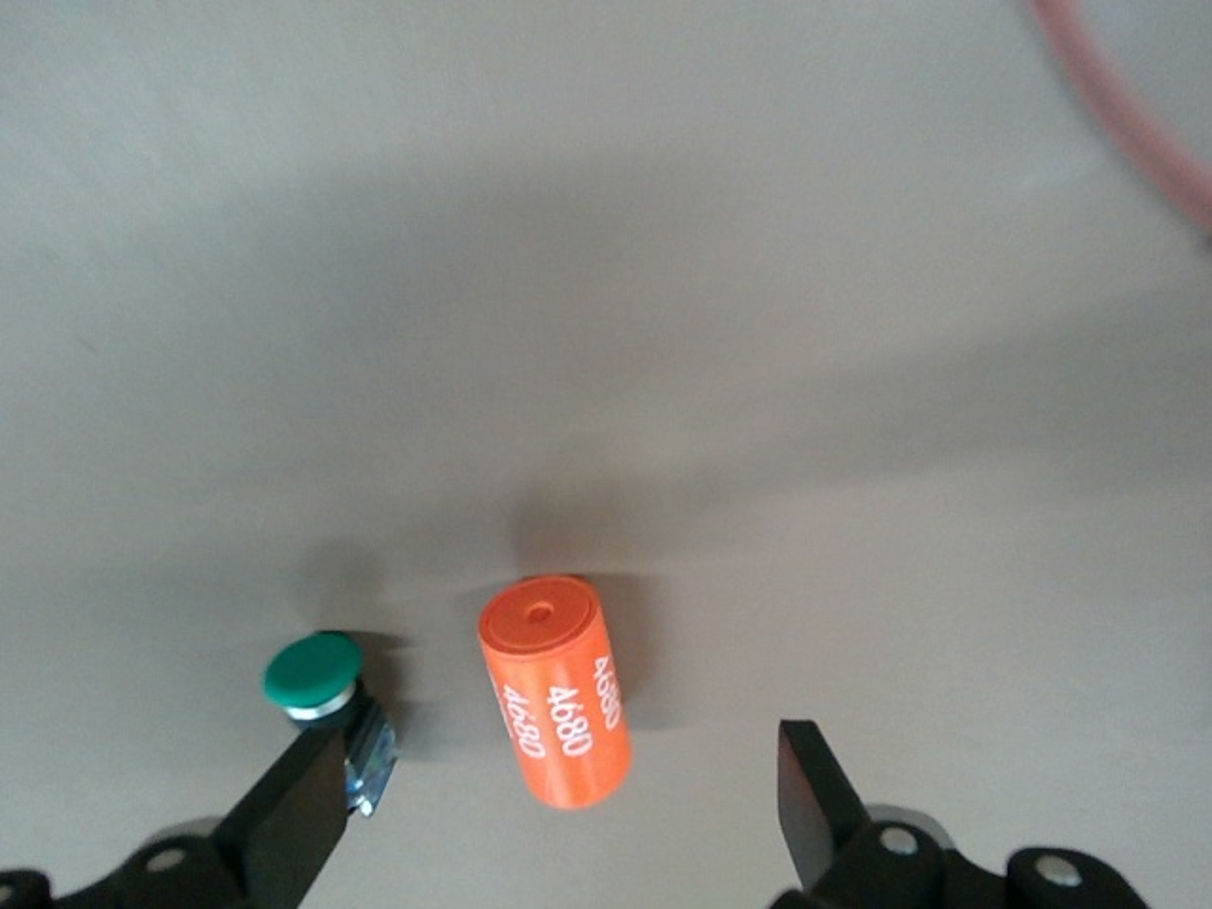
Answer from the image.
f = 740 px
1. 10 centimeters: is the orange cylinder at column 544, row 642 wider than that? (yes/no)
no
2. Let me know the depth of the green-capped button at column 317, row 667. I need it in centimetres.
30.3 centimeters
3. Longest side of the orange cylinder at column 544, row 642 — how long, in centimetres?
9.1 centimeters
